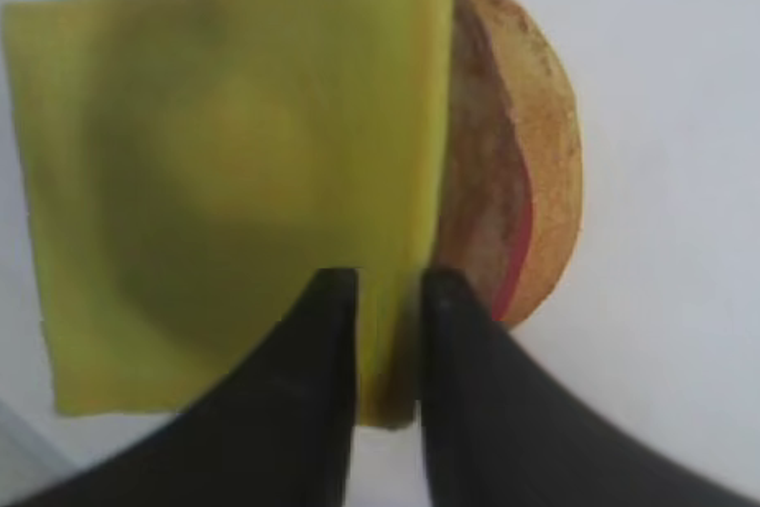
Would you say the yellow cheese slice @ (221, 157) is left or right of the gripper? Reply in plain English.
For alignment with the yellow cheese slice @ (221, 157), the direction of travel is left.
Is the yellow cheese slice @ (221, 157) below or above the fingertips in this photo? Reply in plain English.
In the photo, the yellow cheese slice @ (221, 157) is above the fingertips.
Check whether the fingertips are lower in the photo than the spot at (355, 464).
No.
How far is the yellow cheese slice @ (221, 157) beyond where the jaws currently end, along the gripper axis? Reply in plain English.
The axial distance from the jaws to the yellow cheese slice @ (221, 157) is 30 millimeters.
